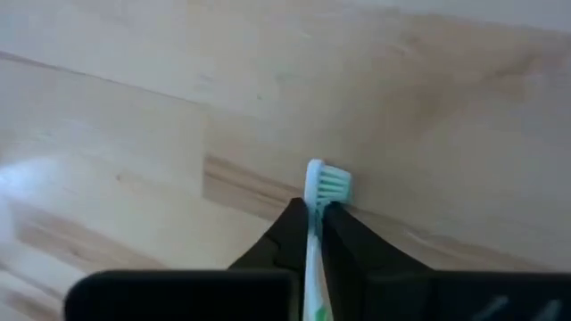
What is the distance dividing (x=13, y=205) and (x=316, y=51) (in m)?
0.238

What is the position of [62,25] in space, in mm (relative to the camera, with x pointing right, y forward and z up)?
(-103, 132, 63)

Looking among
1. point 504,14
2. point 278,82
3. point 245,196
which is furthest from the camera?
point 245,196

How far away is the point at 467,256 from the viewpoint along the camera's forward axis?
0.102 meters

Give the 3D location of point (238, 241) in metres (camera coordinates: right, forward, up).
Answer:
(-0.023, 0.139, -0.038)

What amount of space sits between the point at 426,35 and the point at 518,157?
0.149 ft

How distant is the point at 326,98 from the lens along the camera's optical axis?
0.333 ft

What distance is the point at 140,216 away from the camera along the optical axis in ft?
0.518

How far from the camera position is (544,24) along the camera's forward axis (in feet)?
0.247

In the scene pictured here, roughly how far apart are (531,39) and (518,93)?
0.046ft

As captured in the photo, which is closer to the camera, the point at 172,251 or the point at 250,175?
the point at 250,175

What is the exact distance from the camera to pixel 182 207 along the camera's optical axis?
144 millimetres

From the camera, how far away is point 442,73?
0.284 feet

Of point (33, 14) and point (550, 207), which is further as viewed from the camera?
point (33, 14)

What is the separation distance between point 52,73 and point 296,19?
131 mm

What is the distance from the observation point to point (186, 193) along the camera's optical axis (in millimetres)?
140

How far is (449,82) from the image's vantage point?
87 millimetres

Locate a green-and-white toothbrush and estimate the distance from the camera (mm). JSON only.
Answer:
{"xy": [315, 234], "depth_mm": 106}
